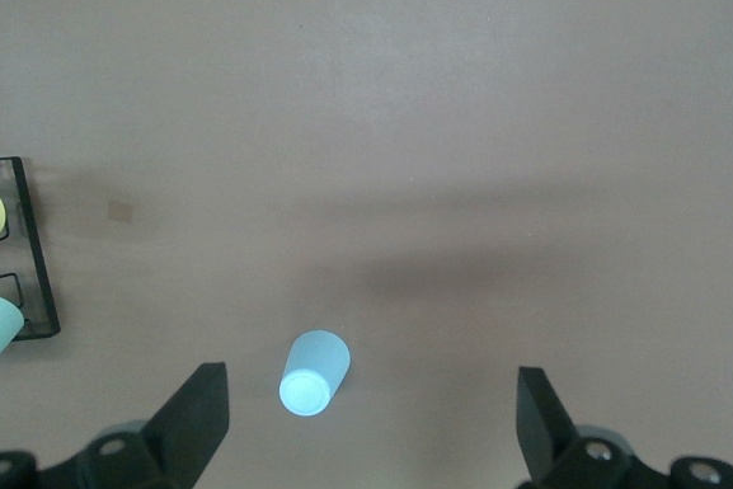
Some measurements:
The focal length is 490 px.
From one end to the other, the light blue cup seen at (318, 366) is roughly 10.2 cm.
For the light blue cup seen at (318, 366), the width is 6.5 cm.
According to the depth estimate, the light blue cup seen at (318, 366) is 54.7 cm from the camera.
